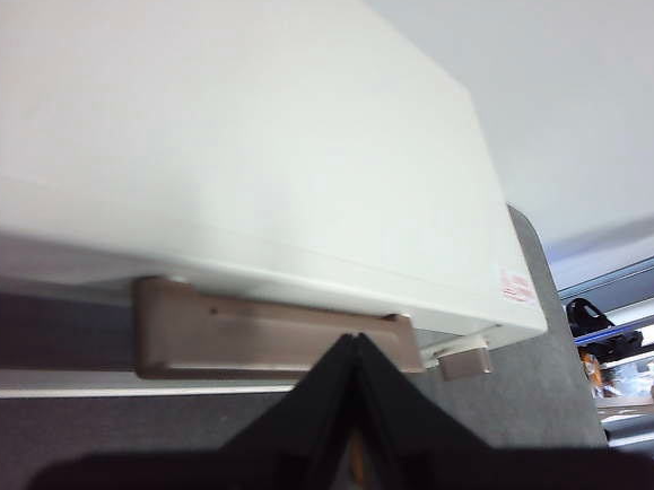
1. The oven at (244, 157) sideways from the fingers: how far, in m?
left by 0.041
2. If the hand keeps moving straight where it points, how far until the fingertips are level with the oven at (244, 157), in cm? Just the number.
8.2
